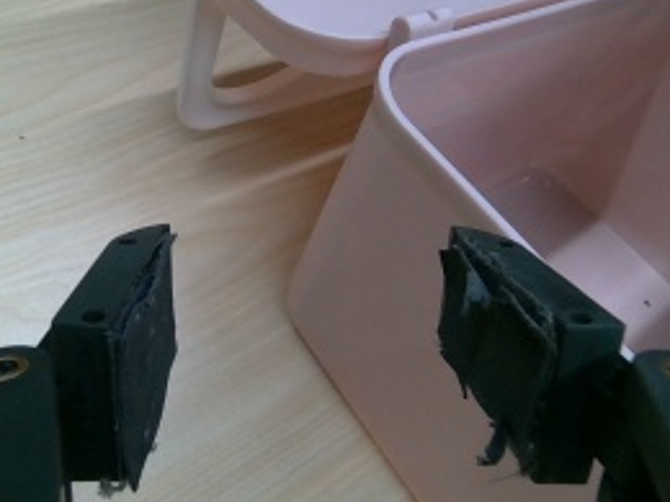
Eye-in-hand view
Operator: What's the depth to pixel (289, 3) in metres?
Robot: around 0.227 m
Operator: What depth does the camera see pixel (488, 173) at in metres?
Robot: around 0.317 m
Operator: I'm trying to tell which is farther from the camera, pixel (570, 469) or pixel (583, 227).
Robot: pixel (583, 227)
Operator: Pick the farther one: pixel (91, 467) or pixel (382, 238).
Robot: pixel (382, 238)
Operator: So how far is pixel (91, 467) from pixel (488, 173) in metres?
Robot: around 0.280 m
Operator: For this image, determine the depth of pixel (132, 338). (Unit: metres)
Robot: around 0.073 m
Operator: Let me check the distance from pixel (583, 227) to pixel (289, 3). (Unit: metres)
Robot: around 0.212 m
